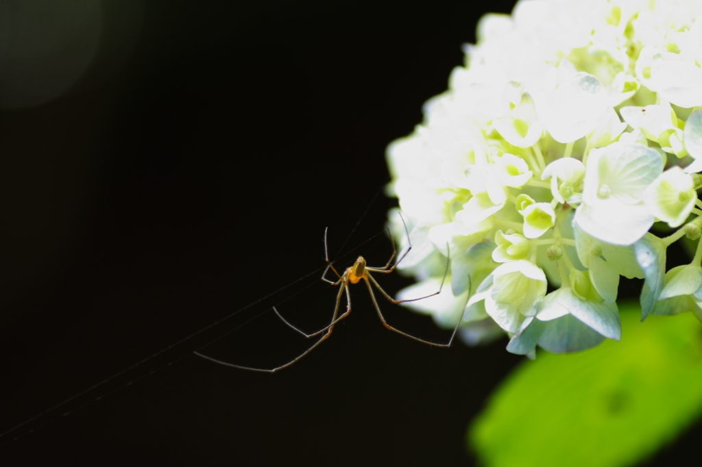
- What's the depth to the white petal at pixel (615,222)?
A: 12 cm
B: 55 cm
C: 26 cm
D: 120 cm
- A
